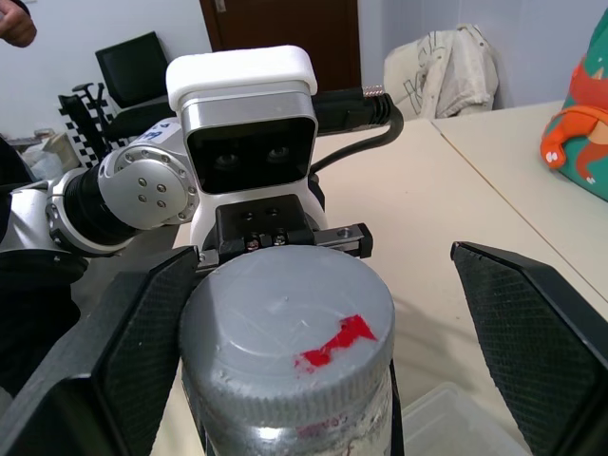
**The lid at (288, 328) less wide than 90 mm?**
yes

